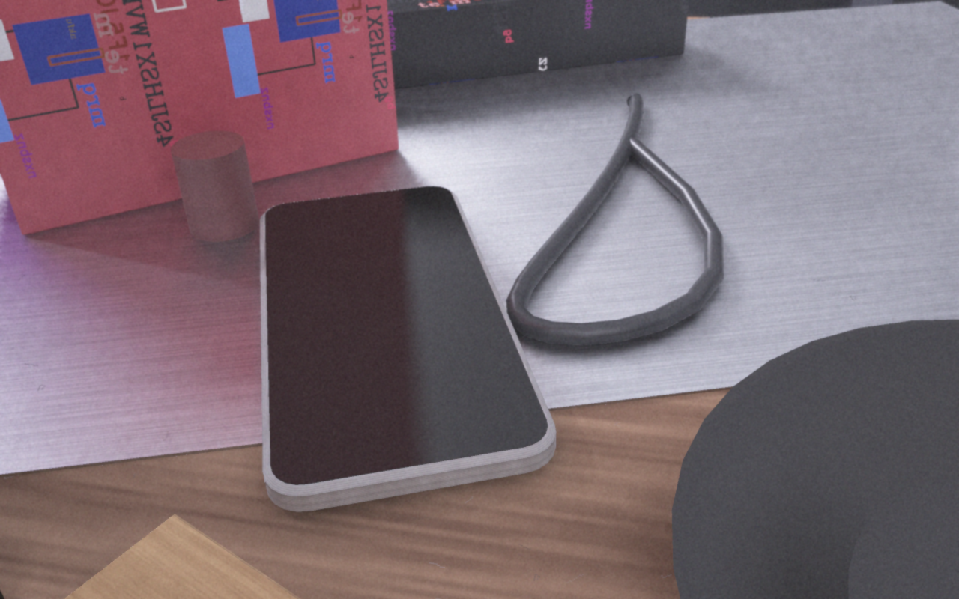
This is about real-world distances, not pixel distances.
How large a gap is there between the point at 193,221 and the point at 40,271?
5.3 cm

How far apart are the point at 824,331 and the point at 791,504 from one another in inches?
3.29

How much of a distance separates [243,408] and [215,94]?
0.142m

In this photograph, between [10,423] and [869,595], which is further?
[10,423]

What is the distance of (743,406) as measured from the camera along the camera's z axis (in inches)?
7.86

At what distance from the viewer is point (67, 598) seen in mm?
138

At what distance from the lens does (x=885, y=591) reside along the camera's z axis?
177 mm

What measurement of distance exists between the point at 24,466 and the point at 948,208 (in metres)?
0.307

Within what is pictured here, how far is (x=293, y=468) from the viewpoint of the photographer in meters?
0.203

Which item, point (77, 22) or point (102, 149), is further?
point (102, 149)

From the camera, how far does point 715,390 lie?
23.6 centimetres

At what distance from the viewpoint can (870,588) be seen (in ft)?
0.582

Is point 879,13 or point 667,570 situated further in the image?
point 879,13

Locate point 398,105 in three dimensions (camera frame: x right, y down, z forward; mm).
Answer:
(-38, -91, 413)

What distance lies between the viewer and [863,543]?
18.7cm

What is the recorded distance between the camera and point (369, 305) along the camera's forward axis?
10.18 inches

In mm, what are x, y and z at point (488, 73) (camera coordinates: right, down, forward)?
(4, -114, 439)
